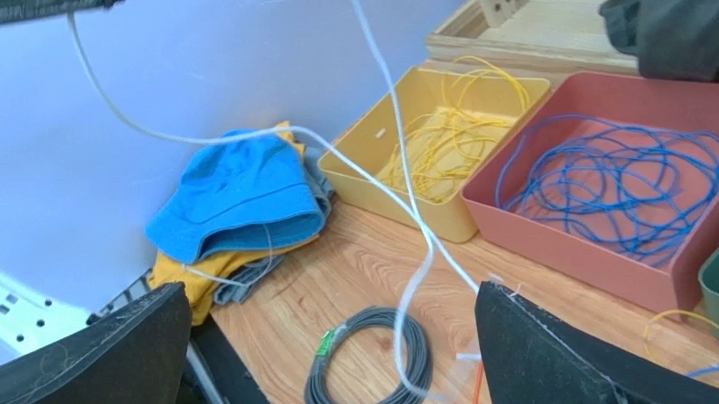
Query: Should the black cloth at pixel column 689, row 6 go left or right, in this view, to end up in line with the gripper?
Result: Left
Query: Quick check: if the gripper pushes 60 cm straight ahead, do the fingertips go beyond the black cloth at pixel column 689, row 6? Reply YES or NO.
Result: YES
